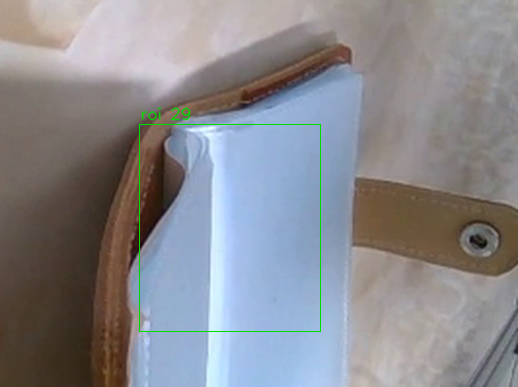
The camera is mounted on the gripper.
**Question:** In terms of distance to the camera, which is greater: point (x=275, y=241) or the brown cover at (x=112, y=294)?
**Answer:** Point (x=275, y=241).

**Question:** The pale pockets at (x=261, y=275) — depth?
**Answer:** ~16.4 cm.

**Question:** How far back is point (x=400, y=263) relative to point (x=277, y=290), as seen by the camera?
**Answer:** ~15.4 cm.

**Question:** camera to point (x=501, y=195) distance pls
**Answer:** ~49.2 cm.

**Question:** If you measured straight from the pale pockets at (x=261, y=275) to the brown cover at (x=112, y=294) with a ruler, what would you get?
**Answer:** ~6.1 cm.

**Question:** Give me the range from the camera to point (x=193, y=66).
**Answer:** ~15.1 cm.

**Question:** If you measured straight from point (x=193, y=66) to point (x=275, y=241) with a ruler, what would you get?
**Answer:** ~4.2 cm.

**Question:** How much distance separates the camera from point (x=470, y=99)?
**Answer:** ~36.3 cm.

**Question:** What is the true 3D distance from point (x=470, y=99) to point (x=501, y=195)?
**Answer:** ~14.4 cm.

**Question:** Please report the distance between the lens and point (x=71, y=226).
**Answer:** ~12.8 cm.

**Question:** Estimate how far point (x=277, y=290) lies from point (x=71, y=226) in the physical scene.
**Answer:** ~5.8 cm.

